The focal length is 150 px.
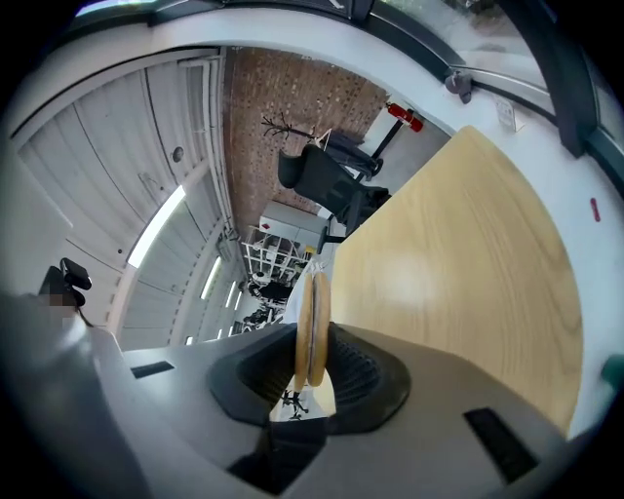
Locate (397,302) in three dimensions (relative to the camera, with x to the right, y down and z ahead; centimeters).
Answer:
(15.9, 9.6, 25.1)

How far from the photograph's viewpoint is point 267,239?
4218 mm

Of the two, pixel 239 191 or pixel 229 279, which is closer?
pixel 239 191

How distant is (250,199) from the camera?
10.578 ft

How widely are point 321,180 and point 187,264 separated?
135.88 inches

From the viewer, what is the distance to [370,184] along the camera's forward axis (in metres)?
2.079

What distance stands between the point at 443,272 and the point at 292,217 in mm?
3093

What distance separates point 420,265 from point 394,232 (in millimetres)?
116

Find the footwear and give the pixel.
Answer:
(312,323)

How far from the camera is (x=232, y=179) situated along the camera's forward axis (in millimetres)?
2755

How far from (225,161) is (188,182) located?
2.831 ft

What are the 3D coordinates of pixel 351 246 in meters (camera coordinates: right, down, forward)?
(0.136, -0.021, 0.520)

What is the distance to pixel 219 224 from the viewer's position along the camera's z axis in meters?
3.706

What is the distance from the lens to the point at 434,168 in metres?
0.226

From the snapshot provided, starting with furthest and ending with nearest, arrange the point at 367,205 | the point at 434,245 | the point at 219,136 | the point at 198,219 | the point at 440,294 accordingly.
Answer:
the point at 198,219, the point at 219,136, the point at 367,205, the point at 434,245, the point at 440,294

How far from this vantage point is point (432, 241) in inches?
8.39

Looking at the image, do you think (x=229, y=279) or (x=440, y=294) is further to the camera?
(x=229, y=279)

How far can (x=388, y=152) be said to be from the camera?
1.722 meters
